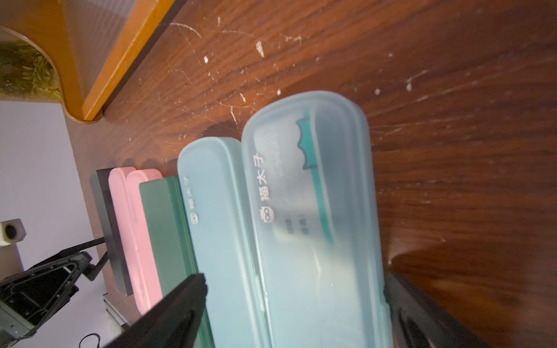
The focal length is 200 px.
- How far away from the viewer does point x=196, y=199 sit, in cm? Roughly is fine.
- 16 cm
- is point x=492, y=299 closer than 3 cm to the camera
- no
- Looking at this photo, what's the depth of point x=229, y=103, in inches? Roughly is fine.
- 6 in
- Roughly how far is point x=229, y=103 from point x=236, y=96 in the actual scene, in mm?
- 10 mm
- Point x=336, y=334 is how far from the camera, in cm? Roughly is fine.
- 10 cm
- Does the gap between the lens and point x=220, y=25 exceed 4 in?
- yes
